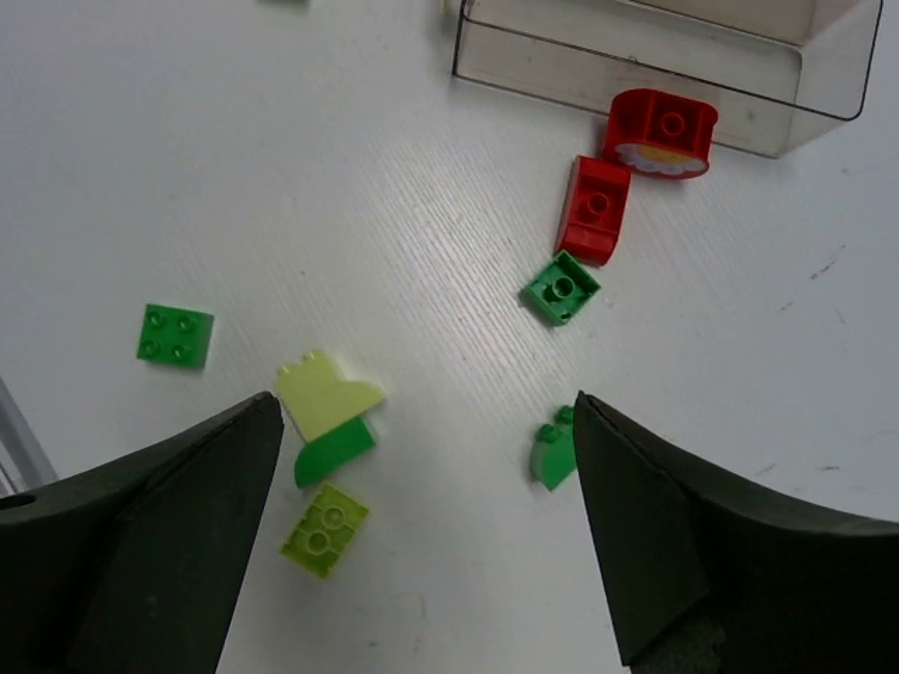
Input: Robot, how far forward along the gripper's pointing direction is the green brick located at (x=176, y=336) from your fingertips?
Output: Approximately 11.4 cm
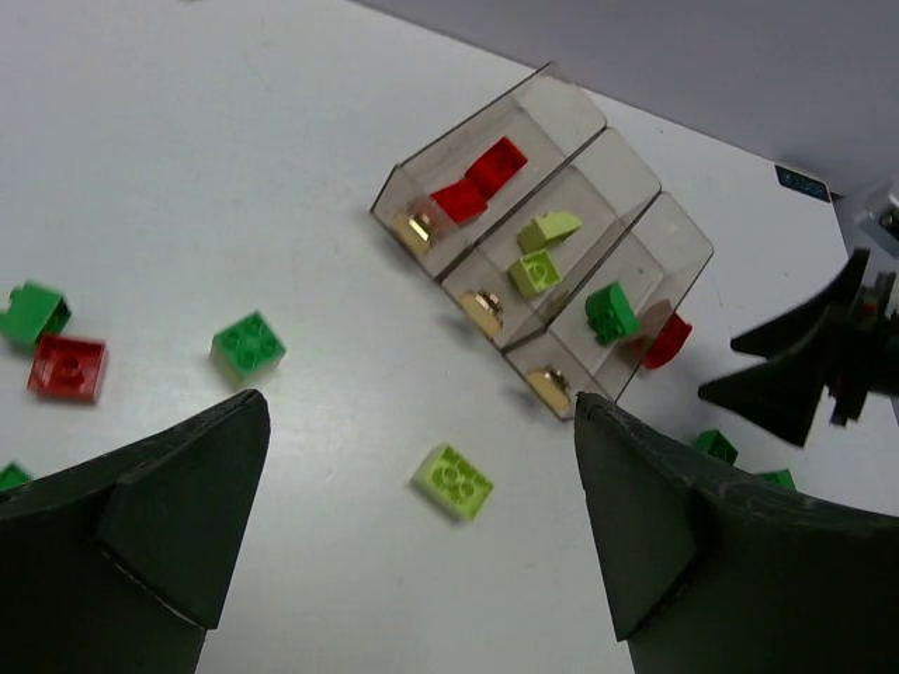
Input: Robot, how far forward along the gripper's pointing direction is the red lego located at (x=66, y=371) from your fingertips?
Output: Approximately 10.0 cm
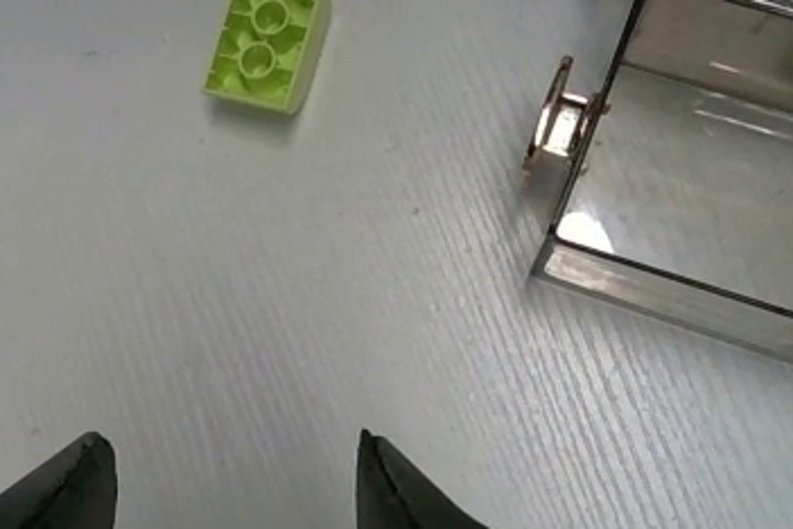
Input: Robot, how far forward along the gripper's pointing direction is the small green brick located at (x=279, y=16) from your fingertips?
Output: Approximately 20.9 cm
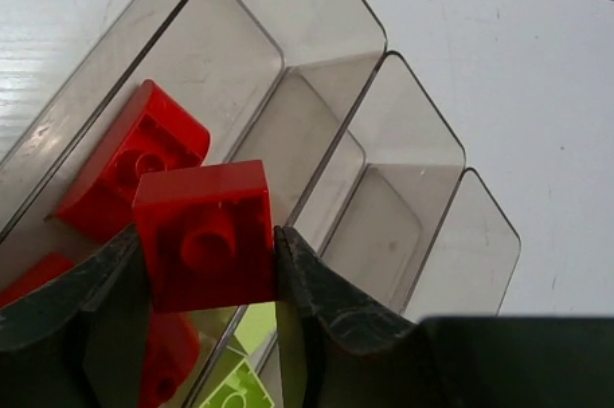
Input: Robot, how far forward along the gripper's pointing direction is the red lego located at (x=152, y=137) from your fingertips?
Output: Approximately 5.3 cm
